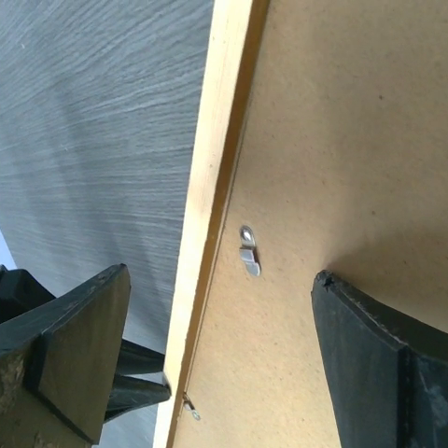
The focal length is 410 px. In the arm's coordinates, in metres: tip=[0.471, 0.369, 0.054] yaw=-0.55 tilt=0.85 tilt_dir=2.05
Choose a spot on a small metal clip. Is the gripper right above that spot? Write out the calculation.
Small metal clip: at (247, 251)
Spot straight below the gripper: (266, 251)
Error right in the picture ≈ -0.010 m
Error up in the picture ≈ -0.004 m
Picture right, in the arm's axes = (cos(yaw), sin(yaw)) = (cos(-0.55), sin(-0.55)) = (0.853, -0.523)
Picture up, in the arm's axes = (-sin(yaw), cos(yaw)) = (0.523, 0.853)
Move = error right · picture right + error up · picture up = -0.010 · (0.853, -0.523) + (-0.004) · (0.523, 0.853) = (-0.011, 0.002) m
Goal = tip + move = (0.471, 0.369) + (-0.011, 0.002) = (0.460, 0.371) m
Length of the move = √((-0.011)² + 0.002²) = 0.011 m
Lined up (within 0.02 m)? 0.011 < 0.02, so yes
